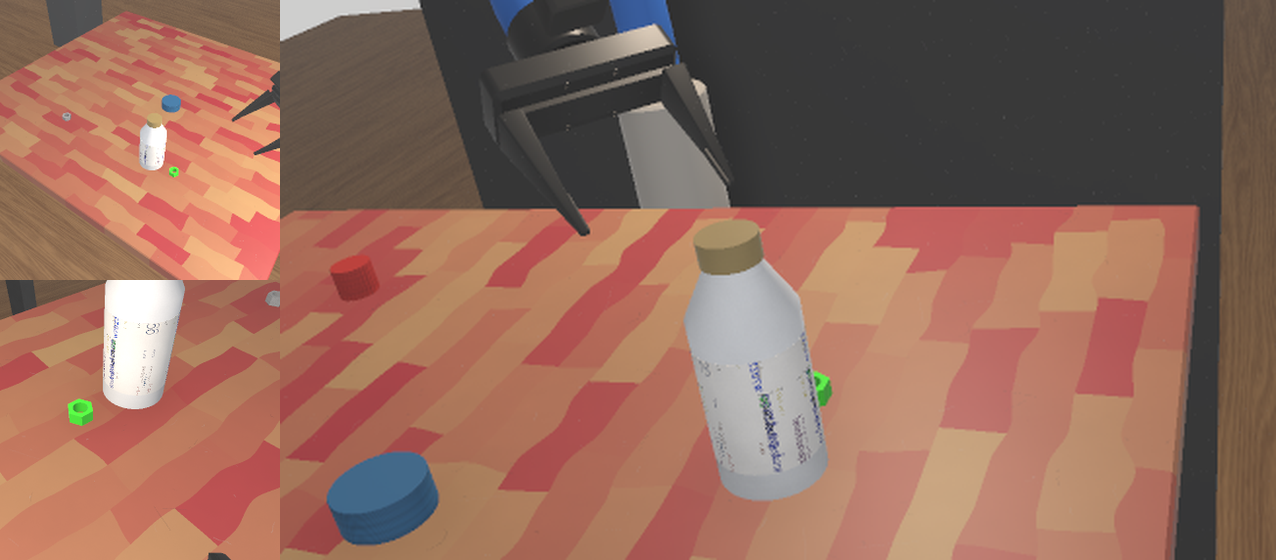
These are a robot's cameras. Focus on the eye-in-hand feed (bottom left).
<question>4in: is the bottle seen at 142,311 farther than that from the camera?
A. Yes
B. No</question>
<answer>A</answer>
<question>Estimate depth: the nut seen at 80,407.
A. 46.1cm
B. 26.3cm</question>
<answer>B</answer>
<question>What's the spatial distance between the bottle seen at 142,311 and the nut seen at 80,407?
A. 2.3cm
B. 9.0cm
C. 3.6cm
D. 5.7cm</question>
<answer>B</answer>
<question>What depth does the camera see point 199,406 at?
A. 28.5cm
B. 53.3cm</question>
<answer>A</answer>
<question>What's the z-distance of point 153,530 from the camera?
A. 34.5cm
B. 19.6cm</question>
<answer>B</answer>
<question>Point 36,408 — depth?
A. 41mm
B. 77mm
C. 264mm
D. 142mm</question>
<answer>C</answer>
